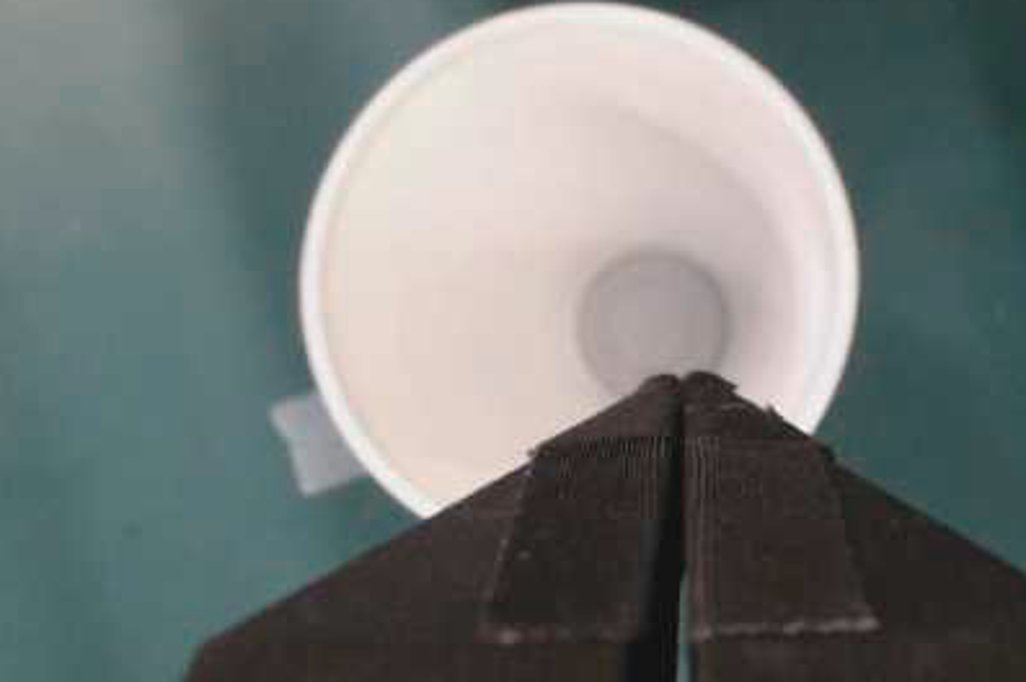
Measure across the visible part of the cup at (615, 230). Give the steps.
Real size ≈ 7.7 cm
Edge pixels: (300, 299), (840, 182)
Size in the image = √((840 - 300)² + (299 - 182)²) = 553 px
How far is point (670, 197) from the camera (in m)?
0.29
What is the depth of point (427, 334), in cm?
26.4
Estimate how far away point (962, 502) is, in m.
0.30
